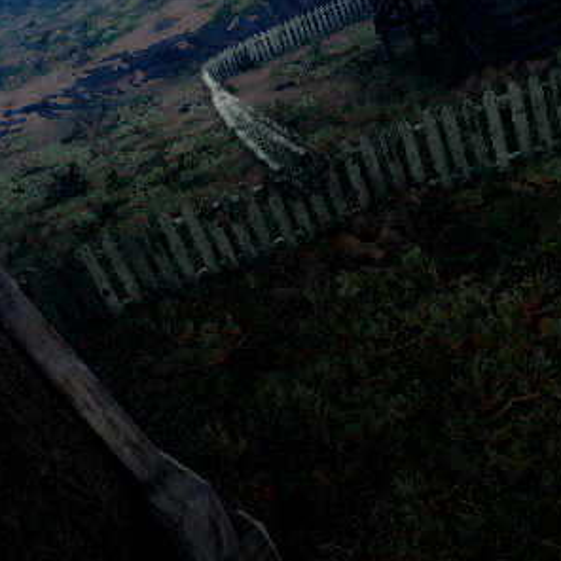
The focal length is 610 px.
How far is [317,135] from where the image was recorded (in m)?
10.7

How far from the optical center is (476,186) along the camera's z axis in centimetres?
713

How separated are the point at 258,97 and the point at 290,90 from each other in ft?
3.38

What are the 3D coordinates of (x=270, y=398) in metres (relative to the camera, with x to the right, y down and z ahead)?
(-0.10, 0.99, 5.39)

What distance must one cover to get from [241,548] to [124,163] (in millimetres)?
14094

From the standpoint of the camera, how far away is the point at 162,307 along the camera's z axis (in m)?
6.87

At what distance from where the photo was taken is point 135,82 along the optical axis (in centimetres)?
2420

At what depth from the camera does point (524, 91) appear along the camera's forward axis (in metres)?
6.75

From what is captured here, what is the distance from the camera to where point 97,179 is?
44.7 ft

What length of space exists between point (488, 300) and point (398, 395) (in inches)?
47.1

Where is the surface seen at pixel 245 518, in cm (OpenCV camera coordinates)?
(-7, 49, 133)

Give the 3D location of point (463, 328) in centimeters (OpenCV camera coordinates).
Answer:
(148, 36, 502)

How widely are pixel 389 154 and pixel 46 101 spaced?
830 inches

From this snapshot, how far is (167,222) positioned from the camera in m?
7.08

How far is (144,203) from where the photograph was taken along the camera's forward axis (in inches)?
413

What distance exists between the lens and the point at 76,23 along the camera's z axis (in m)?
29.8

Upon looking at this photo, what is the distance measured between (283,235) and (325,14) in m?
17.9

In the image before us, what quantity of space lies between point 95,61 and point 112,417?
27499 millimetres
